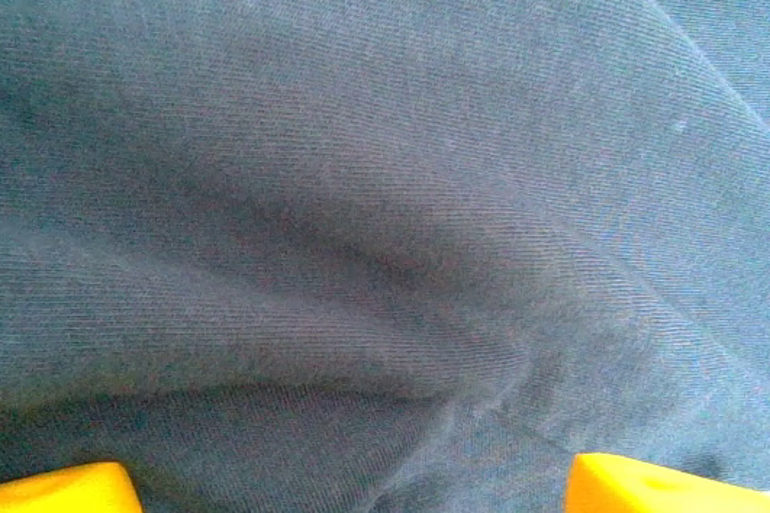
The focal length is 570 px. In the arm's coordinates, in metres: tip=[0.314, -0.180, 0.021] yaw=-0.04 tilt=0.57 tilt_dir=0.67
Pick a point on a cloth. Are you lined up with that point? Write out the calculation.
Cloth: pixel (334, 226)
Where the gripper would land: (337, 482)
Gap right in the image ≈ 0.001 m
Gap up in the image ≈ 0.042 m
Image right, in the arm's axes = (cos(yaw), sin(yaw)) = (cos(-0.04), sin(-0.04)) = (0.999, -0.040)
Image up, in the arm's axes = (-sin(yaw), cos(yaw)) = (0.040, 0.999)
Move = gap right × image right + gap up × image up = 0.001 × (0.999, -0.040) + 0.042 × (0.040, 0.999) = (0.003, 0.042) m
Goal = tip + move = (0.314, -0.180) + (0.003, 0.042) = (0.317, -0.138) m
Length of the move = √(0.003² + 0.042²) = 0.042 m
Lined up (within 0.02 m)? 0.042 ≥ 0.02, so no
